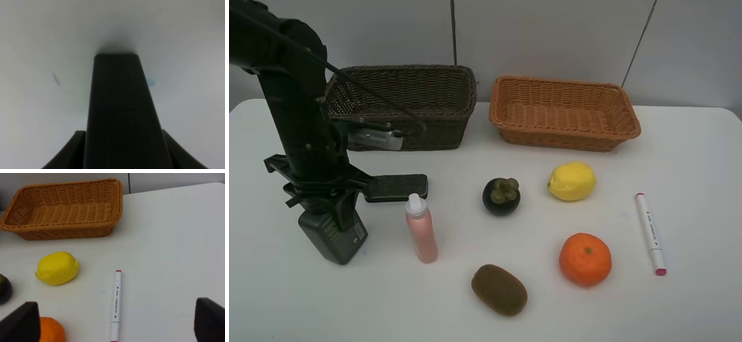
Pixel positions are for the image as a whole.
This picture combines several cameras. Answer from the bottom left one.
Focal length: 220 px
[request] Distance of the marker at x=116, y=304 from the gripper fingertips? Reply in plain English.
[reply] roughly 29.9 cm
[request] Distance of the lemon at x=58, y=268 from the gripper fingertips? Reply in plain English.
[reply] roughly 33.2 cm
